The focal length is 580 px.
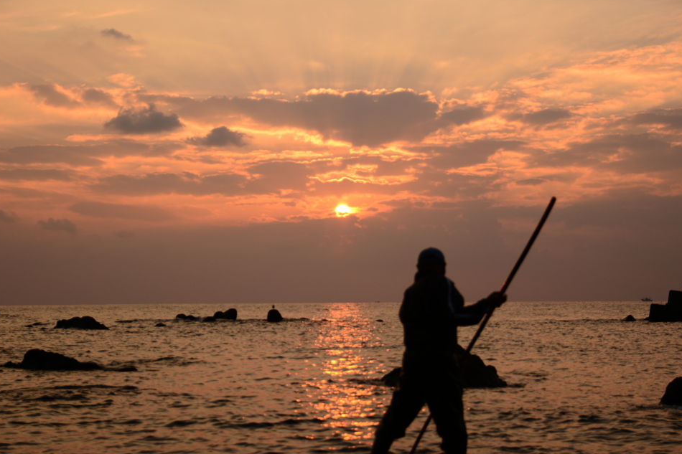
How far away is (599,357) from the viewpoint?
2722 centimetres

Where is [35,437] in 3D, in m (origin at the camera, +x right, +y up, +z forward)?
(-5.83, -4.02, 11.01)

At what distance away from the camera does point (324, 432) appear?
1163cm

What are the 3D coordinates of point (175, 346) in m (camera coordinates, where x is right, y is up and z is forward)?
(-10.67, -7.70, 37.16)

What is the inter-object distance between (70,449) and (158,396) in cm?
609

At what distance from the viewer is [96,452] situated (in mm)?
9930

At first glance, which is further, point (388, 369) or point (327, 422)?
point (388, 369)

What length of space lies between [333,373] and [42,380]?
32.8 ft

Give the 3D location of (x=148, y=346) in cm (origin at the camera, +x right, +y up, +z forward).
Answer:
(-1244, -773, 3733)

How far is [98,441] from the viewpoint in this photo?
1072 cm

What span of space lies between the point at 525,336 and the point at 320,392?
3352cm

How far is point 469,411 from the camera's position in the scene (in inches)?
539

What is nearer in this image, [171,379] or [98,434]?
[98,434]

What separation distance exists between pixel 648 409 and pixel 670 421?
4.69ft

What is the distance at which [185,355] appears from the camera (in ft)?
97.7

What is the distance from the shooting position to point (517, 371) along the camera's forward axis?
22.0m

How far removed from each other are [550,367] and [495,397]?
8.76 m

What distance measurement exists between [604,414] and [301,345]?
90.5 feet

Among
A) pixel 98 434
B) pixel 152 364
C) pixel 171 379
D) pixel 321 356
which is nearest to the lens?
pixel 98 434

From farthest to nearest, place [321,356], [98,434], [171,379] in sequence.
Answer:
1. [321,356]
2. [171,379]
3. [98,434]

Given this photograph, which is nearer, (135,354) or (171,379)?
(171,379)

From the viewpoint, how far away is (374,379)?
64.2ft

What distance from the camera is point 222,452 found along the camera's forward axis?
997 cm
